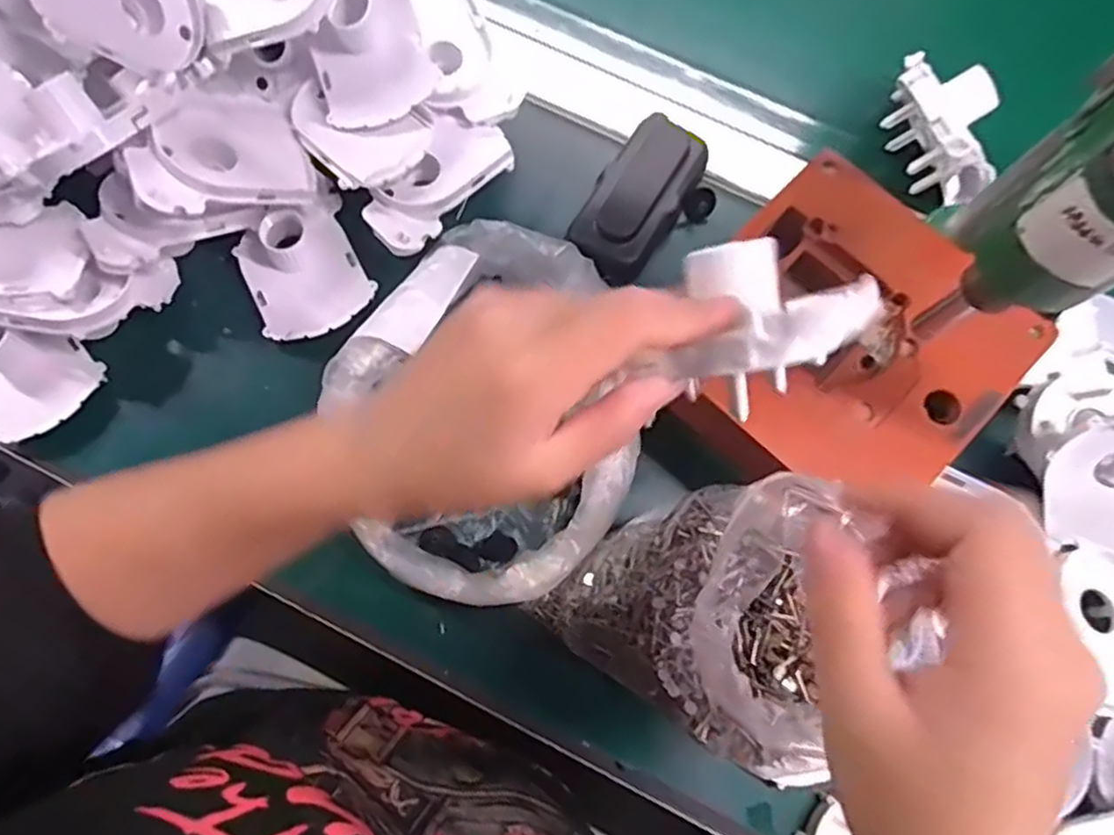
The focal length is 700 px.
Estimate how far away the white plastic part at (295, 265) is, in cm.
41.0
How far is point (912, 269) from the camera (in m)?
0.345
